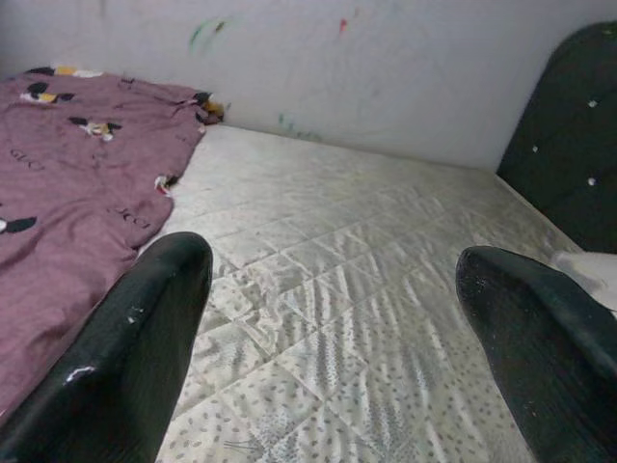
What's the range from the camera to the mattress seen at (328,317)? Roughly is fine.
65cm.
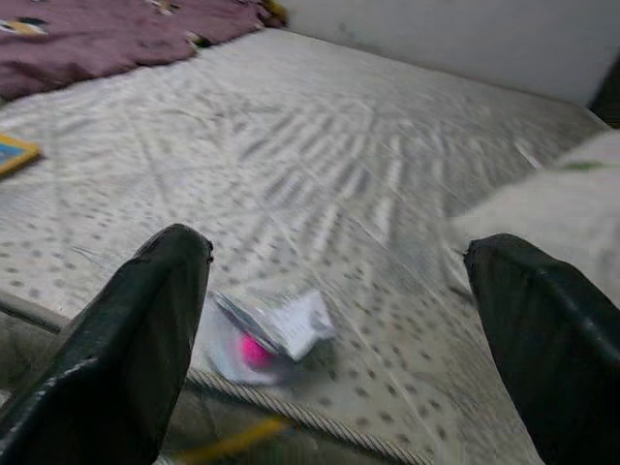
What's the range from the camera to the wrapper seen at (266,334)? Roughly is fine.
28cm.
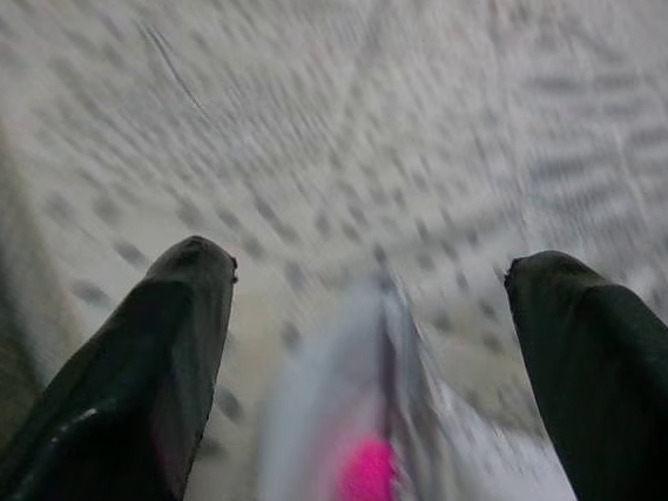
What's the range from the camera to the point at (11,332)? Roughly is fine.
13cm.
